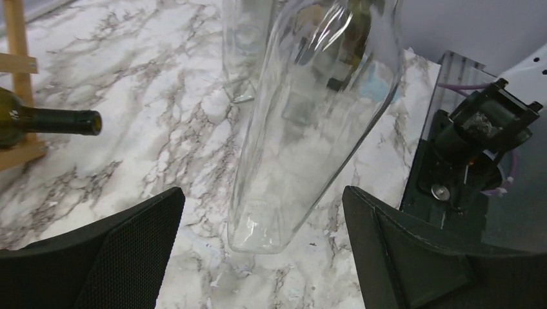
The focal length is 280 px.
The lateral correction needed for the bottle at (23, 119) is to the left.
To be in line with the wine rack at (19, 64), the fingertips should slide 289 millimetres left.
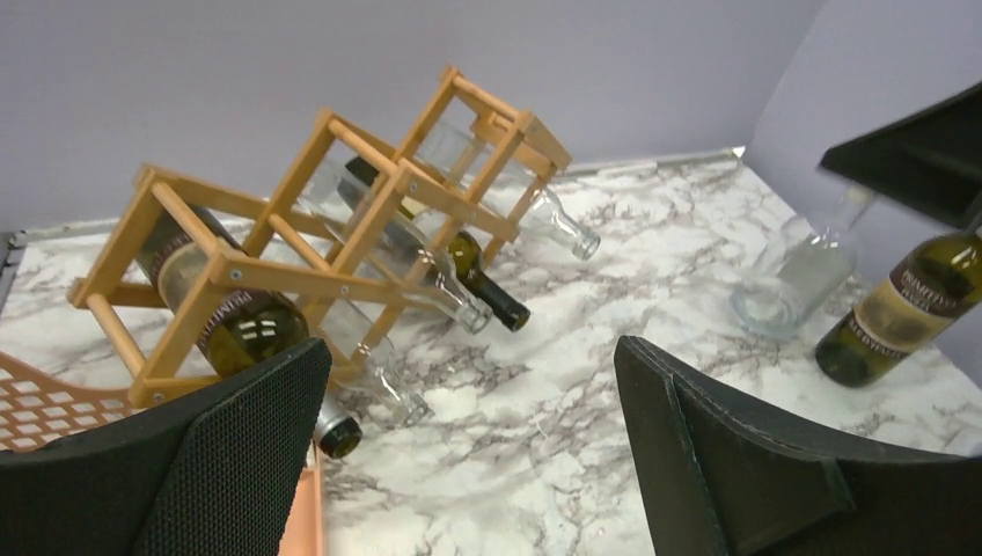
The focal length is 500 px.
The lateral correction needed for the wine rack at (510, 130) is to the right.
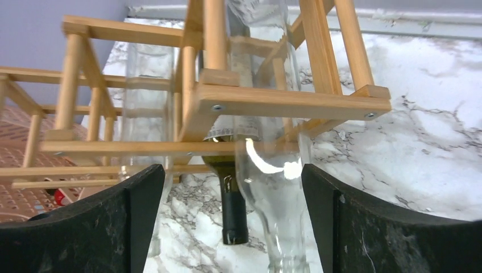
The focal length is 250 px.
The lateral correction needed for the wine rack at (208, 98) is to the left.
